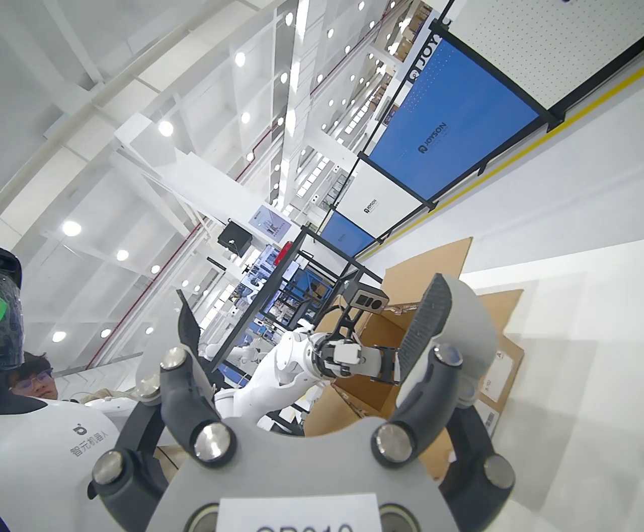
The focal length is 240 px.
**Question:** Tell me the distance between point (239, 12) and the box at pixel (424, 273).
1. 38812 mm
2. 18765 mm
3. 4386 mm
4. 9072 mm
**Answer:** 3. 4386 mm

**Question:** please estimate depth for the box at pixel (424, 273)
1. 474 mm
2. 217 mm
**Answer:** 1. 474 mm

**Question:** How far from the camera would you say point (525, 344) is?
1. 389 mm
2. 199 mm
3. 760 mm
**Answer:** 1. 389 mm

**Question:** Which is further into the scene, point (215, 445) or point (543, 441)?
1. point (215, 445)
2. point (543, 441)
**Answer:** 2. point (543, 441)

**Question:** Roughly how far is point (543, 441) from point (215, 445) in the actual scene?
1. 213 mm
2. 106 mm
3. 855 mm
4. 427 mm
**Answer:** 4. 427 mm

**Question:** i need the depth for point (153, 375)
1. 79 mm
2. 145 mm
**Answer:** 1. 79 mm

